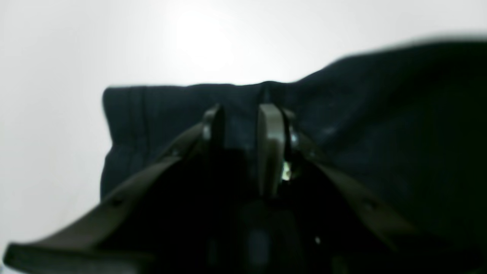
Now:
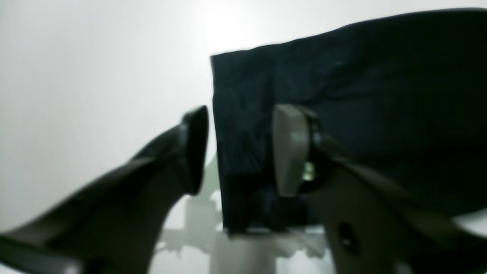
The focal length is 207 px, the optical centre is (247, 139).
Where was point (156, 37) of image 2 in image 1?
[0, 56]
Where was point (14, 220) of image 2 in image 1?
out of view
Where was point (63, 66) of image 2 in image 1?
out of view
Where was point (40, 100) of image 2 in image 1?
out of view
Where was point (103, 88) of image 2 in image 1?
out of view
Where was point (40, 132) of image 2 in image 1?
out of view
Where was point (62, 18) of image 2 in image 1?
out of view
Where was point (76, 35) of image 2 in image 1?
out of view
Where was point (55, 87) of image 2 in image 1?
out of view
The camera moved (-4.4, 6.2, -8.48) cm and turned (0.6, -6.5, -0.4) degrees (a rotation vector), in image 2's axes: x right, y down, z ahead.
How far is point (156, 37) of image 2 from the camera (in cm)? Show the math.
In image 1: (0, 56)
Lens distortion: too large to triangulate
Estimated depth ≈ 23.7 cm
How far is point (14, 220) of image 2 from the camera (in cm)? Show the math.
In image 1: out of view, so can't triangulate
Estimated depth ≈ 27.8 cm
